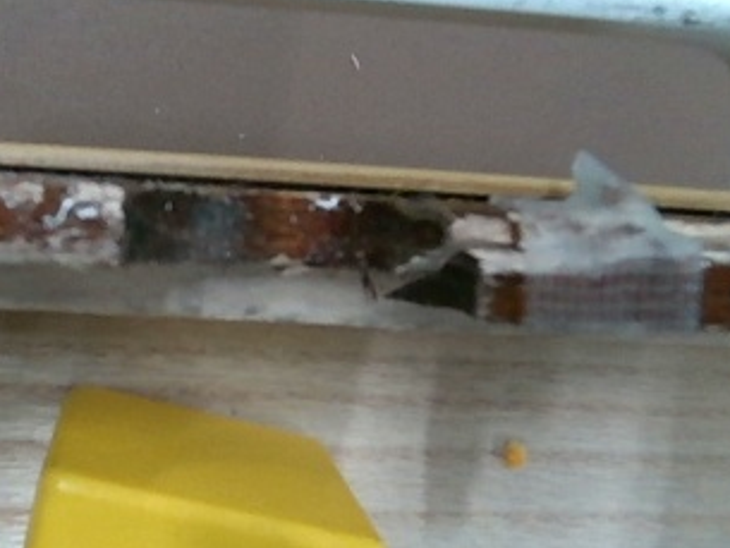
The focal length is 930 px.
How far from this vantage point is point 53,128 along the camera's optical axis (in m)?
0.259

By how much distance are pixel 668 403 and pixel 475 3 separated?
9.3 centimetres

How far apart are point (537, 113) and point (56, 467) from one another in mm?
209

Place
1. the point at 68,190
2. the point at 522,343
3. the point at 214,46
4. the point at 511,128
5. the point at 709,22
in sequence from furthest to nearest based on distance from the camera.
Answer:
the point at 511,128
the point at 214,46
the point at 522,343
the point at 709,22
the point at 68,190

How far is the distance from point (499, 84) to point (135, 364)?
6.45 inches

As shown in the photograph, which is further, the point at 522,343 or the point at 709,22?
the point at 522,343

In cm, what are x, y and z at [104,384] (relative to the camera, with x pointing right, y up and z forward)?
(-4.8, -2.0, 16.4)

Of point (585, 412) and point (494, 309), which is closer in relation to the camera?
point (494, 309)

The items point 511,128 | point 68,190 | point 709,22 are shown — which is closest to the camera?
point 68,190

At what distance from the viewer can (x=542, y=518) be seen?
187mm

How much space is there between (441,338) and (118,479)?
0.244 ft

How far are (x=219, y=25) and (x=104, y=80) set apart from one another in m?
0.036

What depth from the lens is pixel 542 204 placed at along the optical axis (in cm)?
11.4

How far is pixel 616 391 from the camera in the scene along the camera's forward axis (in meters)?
0.186

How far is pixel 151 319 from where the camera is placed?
164 mm

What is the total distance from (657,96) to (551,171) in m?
0.039

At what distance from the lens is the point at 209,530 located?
0.122m

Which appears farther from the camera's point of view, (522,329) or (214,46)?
(214,46)

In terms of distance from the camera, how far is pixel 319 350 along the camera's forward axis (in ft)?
0.564

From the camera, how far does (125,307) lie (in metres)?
0.131

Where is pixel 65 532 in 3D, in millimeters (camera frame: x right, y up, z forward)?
(-40, -34, 117)

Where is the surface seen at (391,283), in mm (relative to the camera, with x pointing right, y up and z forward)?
(3, -1, 118)

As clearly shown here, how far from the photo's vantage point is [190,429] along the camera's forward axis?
154mm
